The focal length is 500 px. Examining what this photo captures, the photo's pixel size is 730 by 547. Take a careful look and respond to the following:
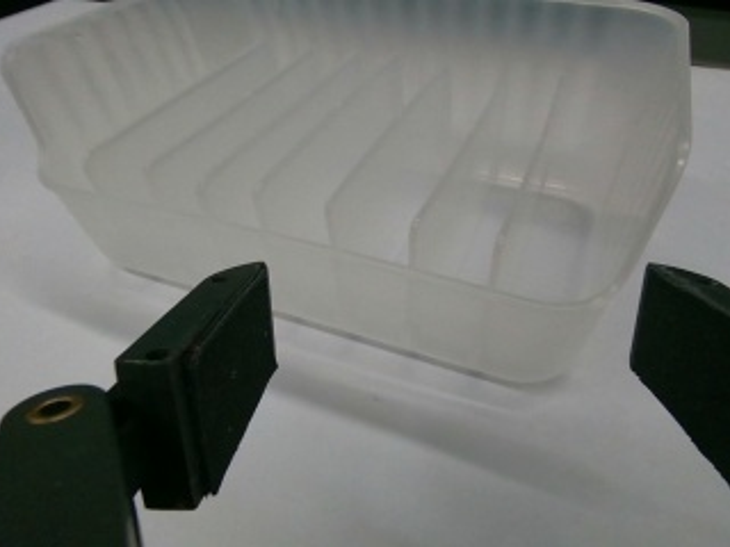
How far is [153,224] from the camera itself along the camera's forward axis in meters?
0.188

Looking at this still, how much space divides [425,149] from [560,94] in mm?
67

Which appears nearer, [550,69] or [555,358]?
[555,358]

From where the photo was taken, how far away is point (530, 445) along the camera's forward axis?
159mm

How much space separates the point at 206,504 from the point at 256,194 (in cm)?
9.8

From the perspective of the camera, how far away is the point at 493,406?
0.169 metres

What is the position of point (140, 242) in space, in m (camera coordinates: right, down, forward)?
(-0.088, -0.012, 0.204)

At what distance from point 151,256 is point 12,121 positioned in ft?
0.766

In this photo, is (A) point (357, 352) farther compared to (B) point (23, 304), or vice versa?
(B) point (23, 304)

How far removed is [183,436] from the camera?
7.0cm

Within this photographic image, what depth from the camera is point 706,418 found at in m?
0.077

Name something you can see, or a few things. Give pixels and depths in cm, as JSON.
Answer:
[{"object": "tray", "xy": [384, 172], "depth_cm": 19.5}]

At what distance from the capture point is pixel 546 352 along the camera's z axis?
0.492ft

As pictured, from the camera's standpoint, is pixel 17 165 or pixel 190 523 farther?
pixel 17 165

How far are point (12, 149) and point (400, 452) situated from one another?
31.8cm

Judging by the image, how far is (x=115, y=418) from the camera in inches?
2.71

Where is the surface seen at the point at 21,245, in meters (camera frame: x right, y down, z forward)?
(-0.167, -0.014, 0.258)

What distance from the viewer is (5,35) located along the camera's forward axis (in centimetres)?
50.2
